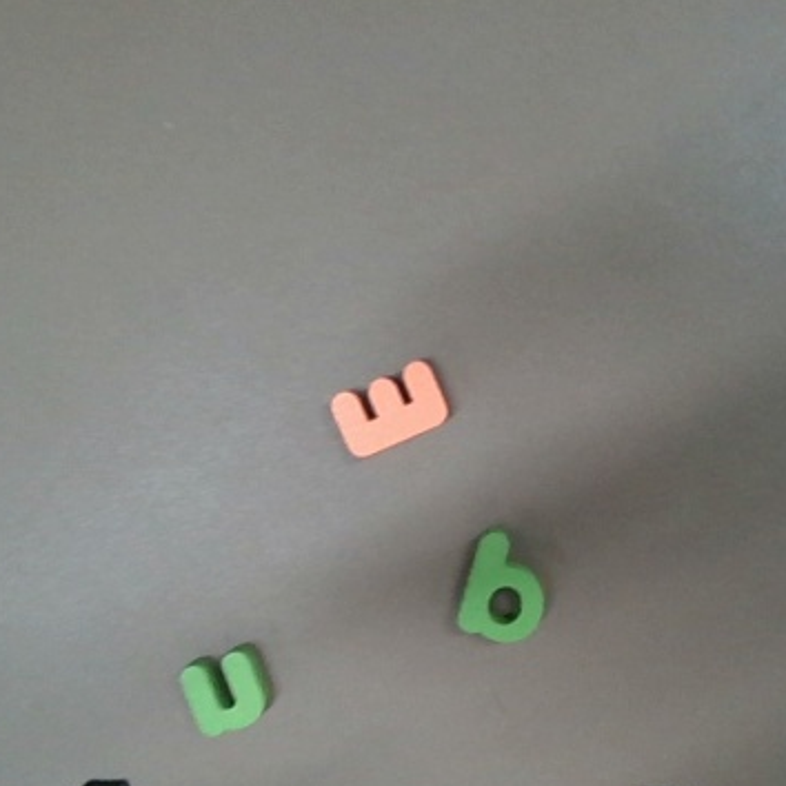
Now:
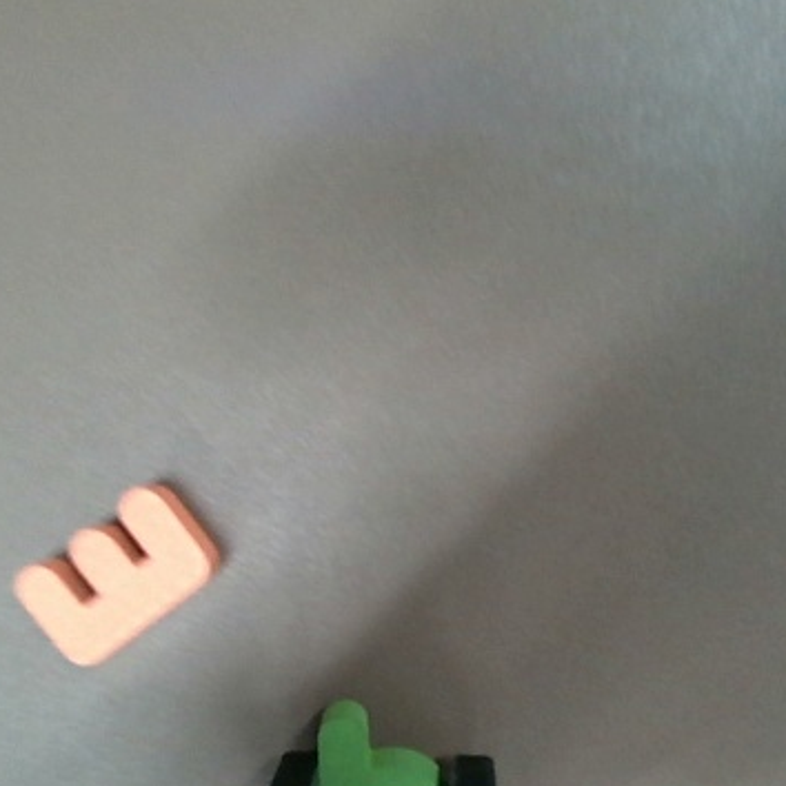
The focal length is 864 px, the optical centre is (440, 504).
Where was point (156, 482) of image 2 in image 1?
[424, 359]
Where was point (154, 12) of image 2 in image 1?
[490, 92]
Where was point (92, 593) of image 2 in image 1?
[374, 416]
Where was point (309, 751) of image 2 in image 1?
[471, 550]
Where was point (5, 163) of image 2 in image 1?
[384, 157]
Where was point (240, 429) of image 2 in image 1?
[479, 341]
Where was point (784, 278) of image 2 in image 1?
out of view
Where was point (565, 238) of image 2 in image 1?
[692, 273]
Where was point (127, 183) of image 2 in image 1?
[450, 184]
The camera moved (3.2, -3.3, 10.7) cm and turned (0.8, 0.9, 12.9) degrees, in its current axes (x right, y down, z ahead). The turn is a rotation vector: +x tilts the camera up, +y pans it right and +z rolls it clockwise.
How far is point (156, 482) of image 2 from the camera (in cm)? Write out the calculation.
Match in image 1: (424, 359)
Lens distortion: small
With the camera's turn undone = (424, 359) rotated by (-0.8, -0.9, -12.9) degrees = (380, 380)
Disparity in x = 380 − 156 = 224 px
Pixels from centre = 380 − 440 = -60 px
Depth = (focal length × move right − pixels from centre × move ahead) ÷ disparity = (864 × 3.2 − (-60) × 10.7) ÷ 224 = (2764.8 − (-642)) ÷ 224 = 3406.8 ÷ 224 = 15.2 cm
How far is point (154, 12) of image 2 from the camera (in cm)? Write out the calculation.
Match in image 1: (490, 92)
Lens distortion: small
With the camera's turn undone = (490, 92) rotated by (-0.8, -0.9, -12.9) degrees = (385, 107)
Disparity in x = 385 − 154 = 231 px
Pixels from centre = 385 − 440 = -55 px
Depth = (focal length × move right − pixels from centre × move ahead) ÷ disparity = (864 × 3.2 − (-55) × 10.7) ÷ 231 = (2764.8 − (-588.5)) ÷ 231 = 3353.3 ÷ 231 = 14.5 cm
